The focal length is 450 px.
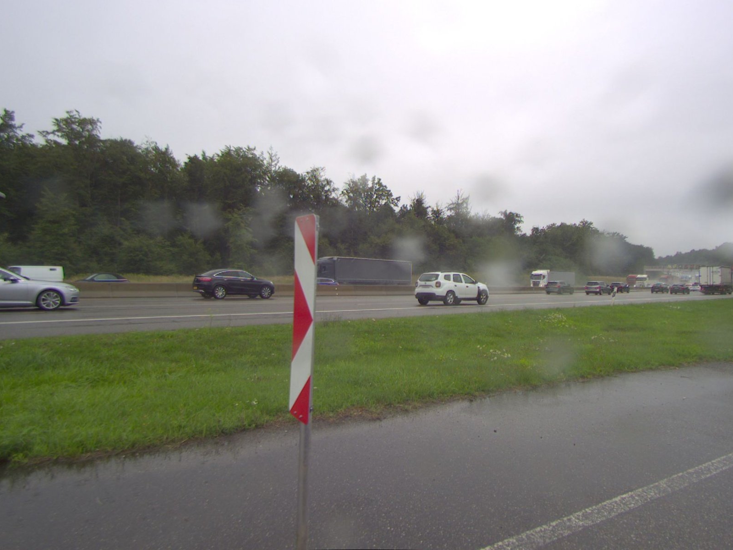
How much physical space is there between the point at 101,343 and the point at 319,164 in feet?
21.9

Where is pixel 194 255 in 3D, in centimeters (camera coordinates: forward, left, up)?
(7404, 2816, 296)

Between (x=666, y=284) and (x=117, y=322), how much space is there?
240 feet

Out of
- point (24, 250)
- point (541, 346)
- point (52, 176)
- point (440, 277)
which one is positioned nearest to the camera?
point (541, 346)

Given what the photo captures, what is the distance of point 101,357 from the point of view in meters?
6.80

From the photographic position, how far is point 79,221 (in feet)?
241

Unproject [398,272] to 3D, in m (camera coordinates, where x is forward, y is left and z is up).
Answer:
(61.80, -4.46, 0.31)

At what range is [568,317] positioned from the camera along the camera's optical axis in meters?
15.3

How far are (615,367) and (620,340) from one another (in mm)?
2899

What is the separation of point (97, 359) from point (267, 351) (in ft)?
8.54

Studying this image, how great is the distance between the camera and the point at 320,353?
830 centimetres

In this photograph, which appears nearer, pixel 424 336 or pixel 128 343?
pixel 128 343

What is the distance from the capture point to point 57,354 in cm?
665

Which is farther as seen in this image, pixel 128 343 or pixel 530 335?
pixel 530 335

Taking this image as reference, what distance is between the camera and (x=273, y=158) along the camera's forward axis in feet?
7.21

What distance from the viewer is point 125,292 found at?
25458mm

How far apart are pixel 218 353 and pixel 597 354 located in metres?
6.54

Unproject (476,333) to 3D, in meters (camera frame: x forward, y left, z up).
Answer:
(11.29, -2.75, -1.41)

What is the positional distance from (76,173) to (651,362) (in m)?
87.8

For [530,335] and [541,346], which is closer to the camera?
[541,346]

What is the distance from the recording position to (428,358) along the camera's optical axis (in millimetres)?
7876

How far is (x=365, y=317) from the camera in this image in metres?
11.6

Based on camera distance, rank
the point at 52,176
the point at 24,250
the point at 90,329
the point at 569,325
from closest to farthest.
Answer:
the point at 90,329, the point at 569,325, the point at 24,250, the point at 52,176
